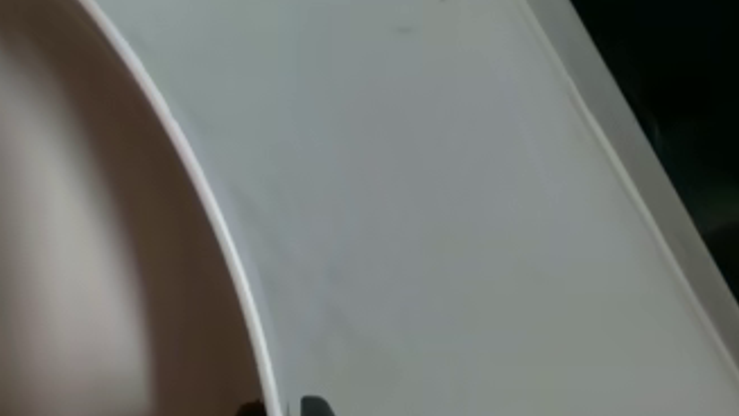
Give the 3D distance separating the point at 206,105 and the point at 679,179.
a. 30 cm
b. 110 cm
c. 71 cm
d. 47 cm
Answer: a
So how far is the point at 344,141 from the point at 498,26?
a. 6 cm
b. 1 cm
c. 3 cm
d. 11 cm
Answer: d
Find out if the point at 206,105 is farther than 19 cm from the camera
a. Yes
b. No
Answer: a
